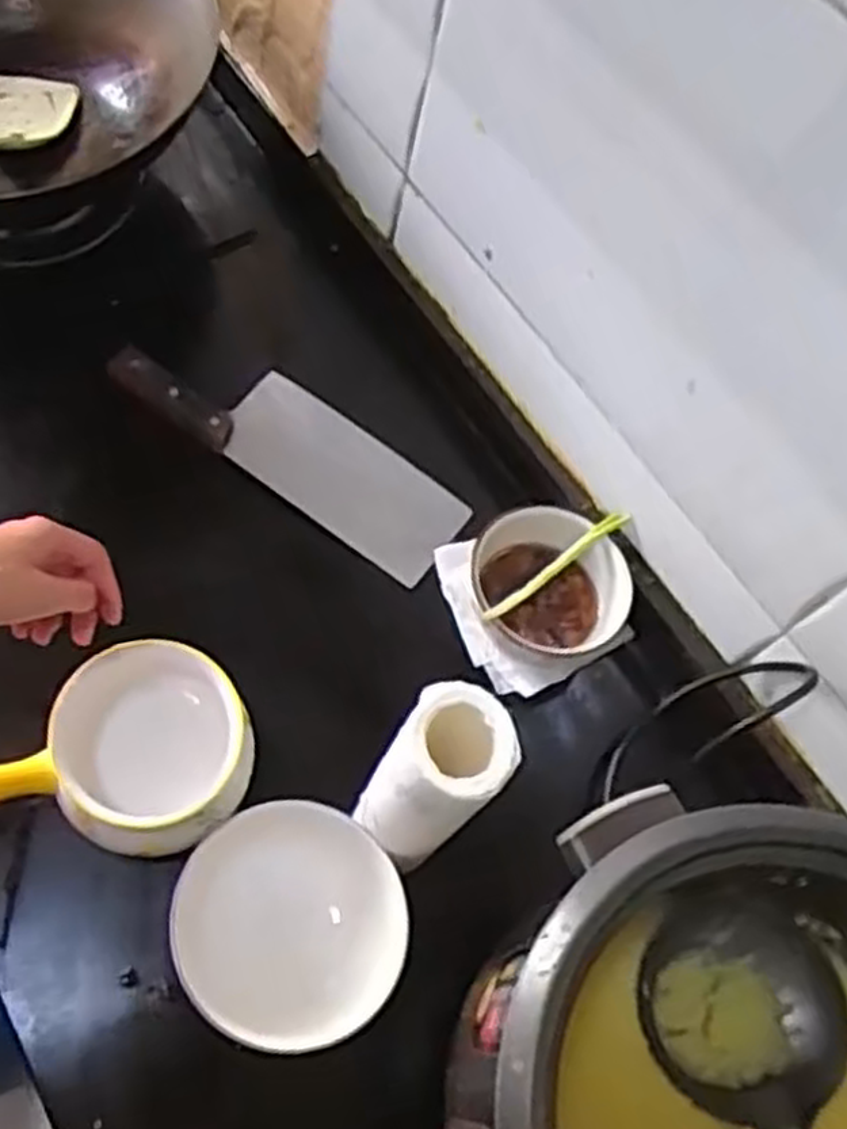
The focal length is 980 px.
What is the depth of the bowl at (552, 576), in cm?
73.4
